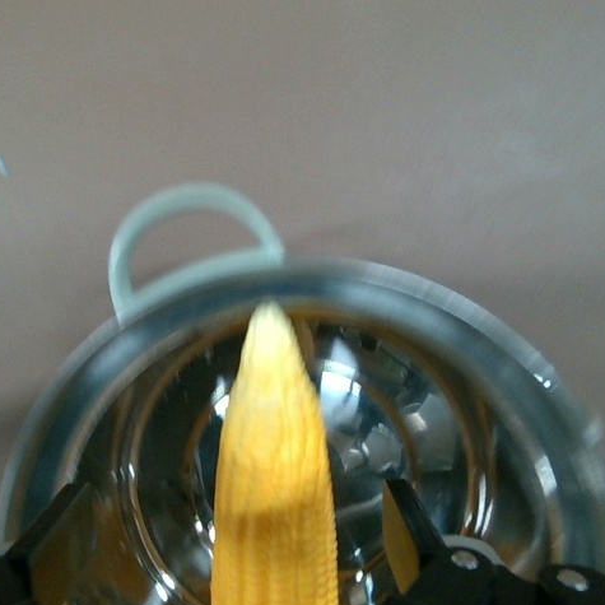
Seen from the wrist camera, the corn near column 273, row 473 is offset from the fingertips by 11 mm to the right.
Seen from the wrist camera, the loop handle near column 191, row 220 is offset from the fingertips by 40 mm to the left.
Depth-wise, along the approach, the loop handle near column 191, row 220 lies in front of the fingers by 164 mm.
